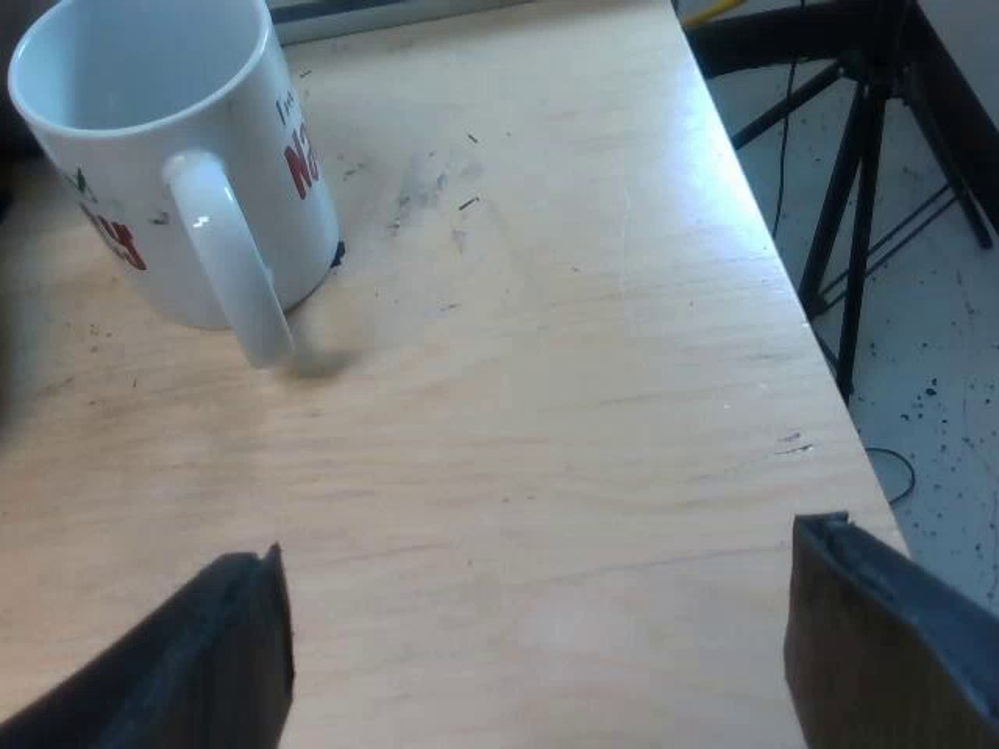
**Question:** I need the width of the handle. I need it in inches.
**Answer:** 0.7 in

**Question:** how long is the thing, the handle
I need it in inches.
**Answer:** 2.8 in

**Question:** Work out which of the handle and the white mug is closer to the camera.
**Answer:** The handle

